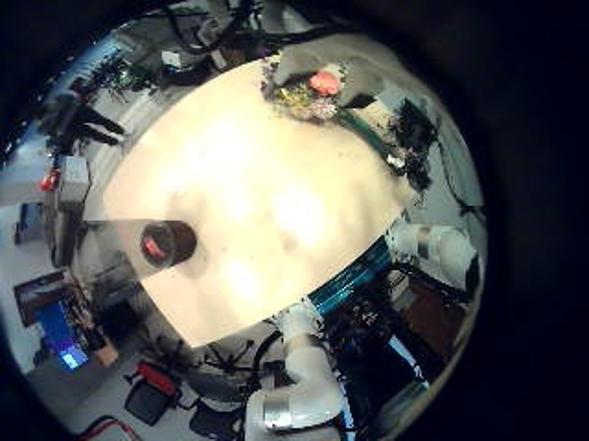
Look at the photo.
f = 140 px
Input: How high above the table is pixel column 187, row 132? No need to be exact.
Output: It's 0 cm up.
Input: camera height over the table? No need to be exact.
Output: The camera is at 34 cm.
